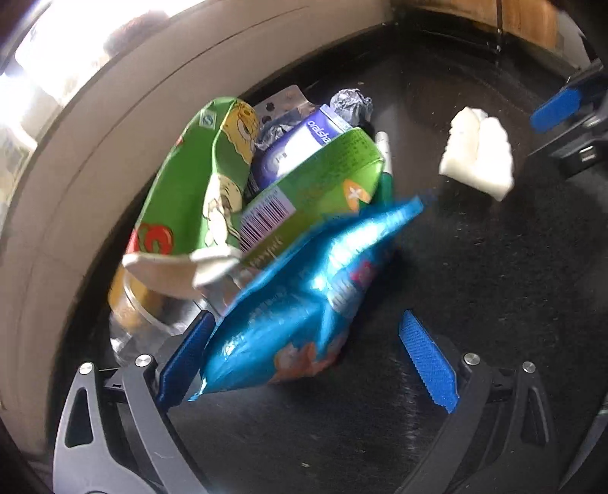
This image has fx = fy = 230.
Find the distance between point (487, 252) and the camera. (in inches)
It's roughly 5 in from the lens.
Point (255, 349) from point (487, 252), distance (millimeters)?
Estimated: 163 mm.
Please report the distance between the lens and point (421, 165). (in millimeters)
179 mm from the camera.
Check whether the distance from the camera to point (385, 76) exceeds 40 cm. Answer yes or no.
No
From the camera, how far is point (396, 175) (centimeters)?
It's 18 cm away.
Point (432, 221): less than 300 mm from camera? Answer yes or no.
Yes
